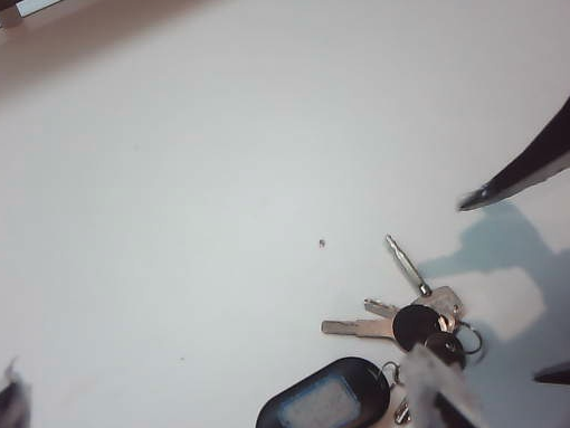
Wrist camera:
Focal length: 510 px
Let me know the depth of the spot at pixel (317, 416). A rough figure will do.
25 cm

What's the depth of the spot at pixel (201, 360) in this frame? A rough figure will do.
28 cm

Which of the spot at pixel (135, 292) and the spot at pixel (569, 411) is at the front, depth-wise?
the spot at pixel (569, 411)

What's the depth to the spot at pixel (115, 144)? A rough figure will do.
39 cm

